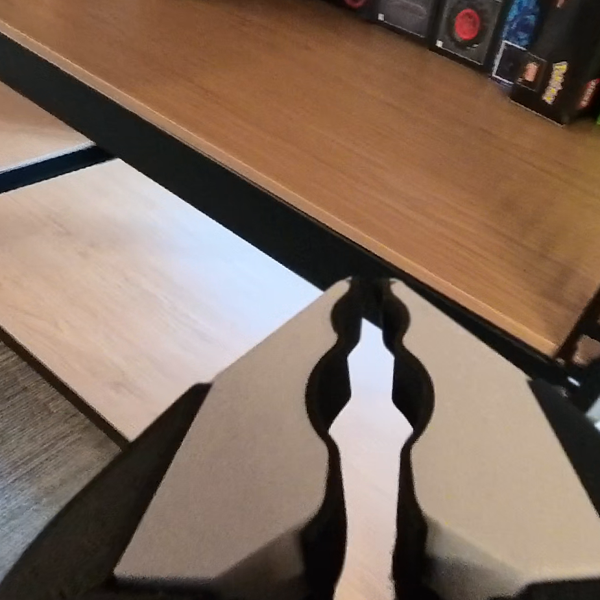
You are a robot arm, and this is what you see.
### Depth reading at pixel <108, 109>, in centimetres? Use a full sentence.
Along the camera's viewing axis, pixel <108, 109> is 46.0 centimetres out.

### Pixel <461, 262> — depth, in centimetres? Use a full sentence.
Pixel <461, 262> sits 32.2 centimetres from the camera.

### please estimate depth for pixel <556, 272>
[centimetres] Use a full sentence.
The camera depth at pixel <556, 272> is 32.6 centimetres.

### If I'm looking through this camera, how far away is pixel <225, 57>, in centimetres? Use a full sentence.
Pixel <225, 57> appears at a camera distance of 52.7 centimetres.

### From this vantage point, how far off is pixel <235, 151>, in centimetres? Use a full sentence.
Measured from the camera, pixel <235, 151> is 39.3 centimetres away.

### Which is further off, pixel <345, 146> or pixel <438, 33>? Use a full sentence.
Of pixel <345, 146> and pixel <438, 33>, the one farther from the camera is pixel <438, 33>.

